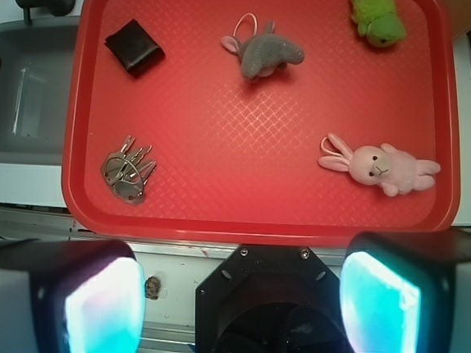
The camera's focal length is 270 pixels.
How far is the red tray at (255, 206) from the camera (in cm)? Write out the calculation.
Real span ≈ 42.3 cm
Edge pixels: (71, 96), (456, 110)
Span in pixels = √((456 - 71)² + (110 - 96)²) = 385 px
Distance from the camera = focal length · real span / span in pixels = 270 · 42.3 / 385 = 29.7 cm
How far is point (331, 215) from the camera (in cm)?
28.1
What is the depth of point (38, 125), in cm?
33.3
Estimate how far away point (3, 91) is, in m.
0.327
